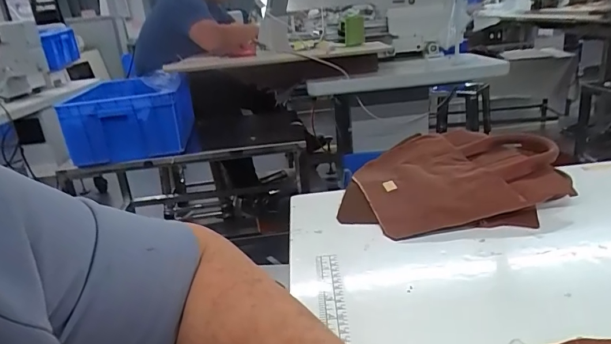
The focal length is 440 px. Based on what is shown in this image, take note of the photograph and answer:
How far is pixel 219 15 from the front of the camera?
5.428 feet

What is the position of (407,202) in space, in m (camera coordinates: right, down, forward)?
(0.123, 0.037, 0.527)

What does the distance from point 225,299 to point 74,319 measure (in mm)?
82

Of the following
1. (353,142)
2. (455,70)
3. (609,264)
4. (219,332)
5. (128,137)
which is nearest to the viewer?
(219,332)

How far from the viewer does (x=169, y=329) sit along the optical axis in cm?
27.2

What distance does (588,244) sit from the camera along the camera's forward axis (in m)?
0.45

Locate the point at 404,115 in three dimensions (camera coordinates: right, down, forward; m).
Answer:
(0.378, -0.216, 1.658)

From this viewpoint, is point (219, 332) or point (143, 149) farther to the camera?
point (143, 149)

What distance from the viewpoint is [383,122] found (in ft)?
5.52

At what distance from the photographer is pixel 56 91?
2.13m

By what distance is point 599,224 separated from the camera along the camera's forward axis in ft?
1.50

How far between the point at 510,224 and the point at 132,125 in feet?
3.54

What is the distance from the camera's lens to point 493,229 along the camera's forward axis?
46.5 centimetres

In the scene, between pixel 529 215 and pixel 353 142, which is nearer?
pixel 529 215

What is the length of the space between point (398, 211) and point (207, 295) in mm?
296

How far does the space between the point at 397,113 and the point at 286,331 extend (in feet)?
4.87

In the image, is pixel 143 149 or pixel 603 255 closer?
pixel 603 255

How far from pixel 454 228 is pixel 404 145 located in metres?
0.21

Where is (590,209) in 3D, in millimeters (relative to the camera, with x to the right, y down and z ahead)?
(310, 41, 476)

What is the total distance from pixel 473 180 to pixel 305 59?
0.93 metres

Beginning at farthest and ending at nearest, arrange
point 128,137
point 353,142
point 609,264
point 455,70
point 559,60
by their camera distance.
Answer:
1. point 559,60
2. point 353,142
3. point 455,70
4. point 128,137
5. point 609,264

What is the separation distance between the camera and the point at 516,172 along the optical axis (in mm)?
516

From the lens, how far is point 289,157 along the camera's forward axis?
8.012ft
